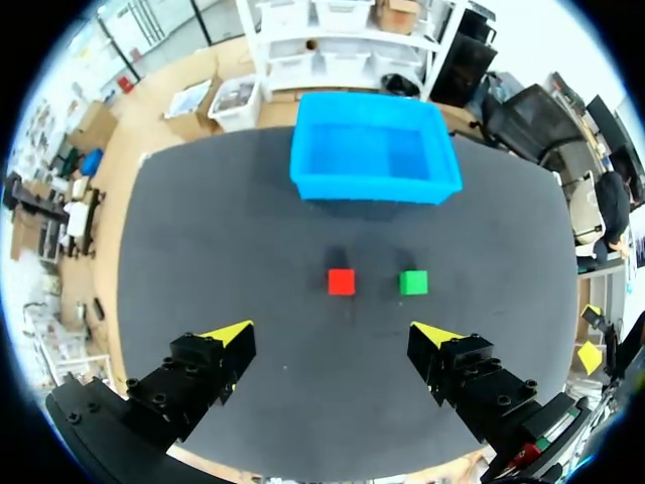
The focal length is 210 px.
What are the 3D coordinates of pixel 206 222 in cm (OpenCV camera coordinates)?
(-20.2, -3.9, 29.9)

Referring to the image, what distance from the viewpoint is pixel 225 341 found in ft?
0.277

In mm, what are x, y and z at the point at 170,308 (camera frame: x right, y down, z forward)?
(-267, 102, 268)

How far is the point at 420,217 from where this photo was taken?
0.308 m

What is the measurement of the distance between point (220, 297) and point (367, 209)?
255 mm

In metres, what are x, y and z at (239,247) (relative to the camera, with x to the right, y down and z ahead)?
(-0.136, 0.001, 0.294)

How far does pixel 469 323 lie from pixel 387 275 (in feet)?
0.545

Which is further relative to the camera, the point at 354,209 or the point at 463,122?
the point at 463,122

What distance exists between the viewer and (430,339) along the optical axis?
0.254 feet

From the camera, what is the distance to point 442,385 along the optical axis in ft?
0.194

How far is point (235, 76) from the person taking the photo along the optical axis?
52.45 inches

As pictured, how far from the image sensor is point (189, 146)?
32.9cm

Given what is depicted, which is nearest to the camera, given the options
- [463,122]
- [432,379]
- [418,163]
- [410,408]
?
[432,379]

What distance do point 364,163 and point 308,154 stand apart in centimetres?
9.0

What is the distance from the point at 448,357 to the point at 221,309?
0.300 m

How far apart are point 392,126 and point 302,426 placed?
531 millimetres

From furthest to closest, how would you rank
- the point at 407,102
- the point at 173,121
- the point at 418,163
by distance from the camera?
the point at 173,121 > the point at 418,163 > the point at 407,102

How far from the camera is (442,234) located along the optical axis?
303mm

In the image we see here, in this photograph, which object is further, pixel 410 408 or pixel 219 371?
pixel 410 408

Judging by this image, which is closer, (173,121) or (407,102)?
(407,102)

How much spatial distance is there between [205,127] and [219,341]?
1570 millimetres

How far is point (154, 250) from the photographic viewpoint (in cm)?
28.5

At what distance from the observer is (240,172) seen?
1.047 ft
